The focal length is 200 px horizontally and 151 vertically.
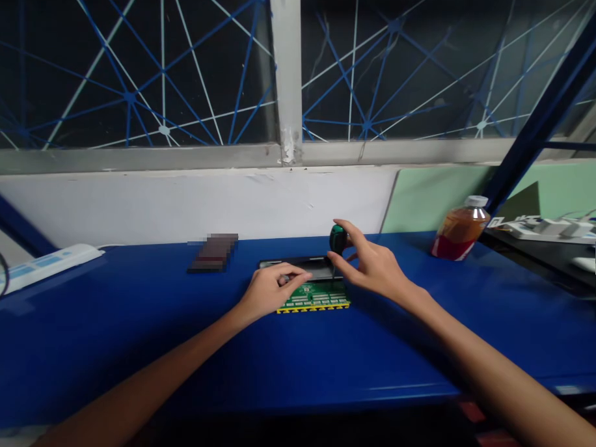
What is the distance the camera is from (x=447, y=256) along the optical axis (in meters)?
0.43

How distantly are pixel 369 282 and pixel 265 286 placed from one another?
141 mm

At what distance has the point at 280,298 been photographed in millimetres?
283

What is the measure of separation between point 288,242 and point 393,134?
1.515 feet

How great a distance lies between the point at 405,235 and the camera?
0.54 metres

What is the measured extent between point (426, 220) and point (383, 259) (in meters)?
0.37

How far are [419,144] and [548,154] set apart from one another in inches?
14.15

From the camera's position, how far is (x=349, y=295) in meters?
0.34

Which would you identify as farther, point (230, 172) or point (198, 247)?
point (198, 247)

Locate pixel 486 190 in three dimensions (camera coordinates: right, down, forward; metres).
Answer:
(0.468, -0.110, 0.501)

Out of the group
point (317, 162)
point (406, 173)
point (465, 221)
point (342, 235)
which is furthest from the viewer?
point (317, 162)

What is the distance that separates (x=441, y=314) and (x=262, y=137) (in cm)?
53.5

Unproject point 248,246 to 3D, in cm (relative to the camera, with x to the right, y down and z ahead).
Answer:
(-12.7, 7.8, 50.9)

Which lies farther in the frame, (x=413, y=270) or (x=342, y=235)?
(x=413, y=270)

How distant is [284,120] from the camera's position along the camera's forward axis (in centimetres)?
43.2

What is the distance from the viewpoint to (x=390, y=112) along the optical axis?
481 millimetres

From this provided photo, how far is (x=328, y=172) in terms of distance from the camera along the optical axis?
44.7cm

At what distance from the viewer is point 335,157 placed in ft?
1.74

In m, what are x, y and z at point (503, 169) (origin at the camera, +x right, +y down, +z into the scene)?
(0.469, -0.163, 0.459)

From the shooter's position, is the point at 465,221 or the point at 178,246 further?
the point at 178,246

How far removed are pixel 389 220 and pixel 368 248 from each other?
329 millimetres

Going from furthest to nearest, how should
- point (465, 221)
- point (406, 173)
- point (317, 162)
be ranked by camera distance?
point (317, 162)
point (406, 173)
point (465, 221)

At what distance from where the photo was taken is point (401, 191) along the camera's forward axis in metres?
0.49
